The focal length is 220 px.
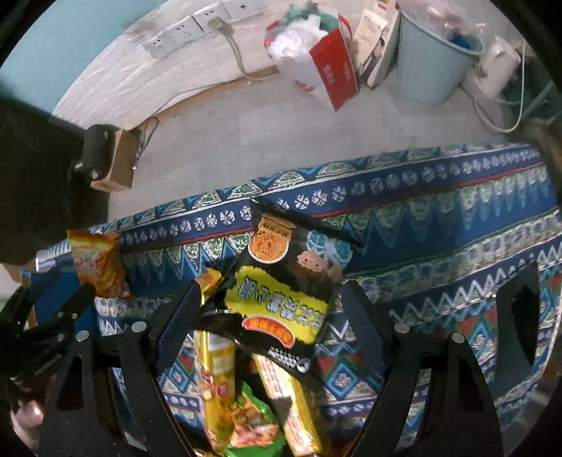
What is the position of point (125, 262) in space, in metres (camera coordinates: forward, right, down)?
(0.209, -0.172, 0.041)

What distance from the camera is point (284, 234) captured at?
0.135 metres

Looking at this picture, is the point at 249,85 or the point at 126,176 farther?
the point at 126,176

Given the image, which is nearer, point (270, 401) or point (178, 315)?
point (178, 315)

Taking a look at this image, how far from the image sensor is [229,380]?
151 millimetres

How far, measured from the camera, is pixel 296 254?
0.131m

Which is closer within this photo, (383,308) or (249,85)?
(383,308)

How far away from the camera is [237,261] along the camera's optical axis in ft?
0.426

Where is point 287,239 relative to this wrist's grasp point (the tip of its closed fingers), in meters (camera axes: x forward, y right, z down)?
(0.004, 0.008, -0.029)

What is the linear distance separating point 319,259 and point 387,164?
0.288 feet

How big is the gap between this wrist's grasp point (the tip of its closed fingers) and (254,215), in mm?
53

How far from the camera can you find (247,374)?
7.01 inches

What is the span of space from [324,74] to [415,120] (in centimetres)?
31.8

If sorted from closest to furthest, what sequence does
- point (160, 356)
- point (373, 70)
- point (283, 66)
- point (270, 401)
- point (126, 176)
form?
1. point (160, 356)
2. point (270, 401)
3. point (283, 66)
4. point (373, 70)
5. point (126, 176)

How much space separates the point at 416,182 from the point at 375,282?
0.083 m

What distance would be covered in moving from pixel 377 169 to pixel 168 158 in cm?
74.8

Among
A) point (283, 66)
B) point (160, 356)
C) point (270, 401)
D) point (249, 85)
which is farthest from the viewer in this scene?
point (249, 85)

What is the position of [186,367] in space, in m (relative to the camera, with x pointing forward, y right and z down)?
(0.191, -0.095, 0.155)

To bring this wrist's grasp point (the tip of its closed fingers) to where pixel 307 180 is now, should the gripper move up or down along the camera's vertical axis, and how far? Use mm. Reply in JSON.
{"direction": "up", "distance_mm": 71}

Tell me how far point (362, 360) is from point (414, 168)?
0.543 ft

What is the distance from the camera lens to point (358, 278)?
0.514 feet

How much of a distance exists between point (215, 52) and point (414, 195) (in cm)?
67.5

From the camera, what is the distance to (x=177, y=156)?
26.97 inches

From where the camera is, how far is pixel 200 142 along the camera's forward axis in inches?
26.13

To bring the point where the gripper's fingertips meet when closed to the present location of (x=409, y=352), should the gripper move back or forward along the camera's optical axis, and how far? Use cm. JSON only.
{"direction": "back", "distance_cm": 7.4}

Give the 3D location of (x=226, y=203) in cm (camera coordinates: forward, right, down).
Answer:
(16.9, -3.6, -1.9)

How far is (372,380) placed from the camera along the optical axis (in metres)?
0.148
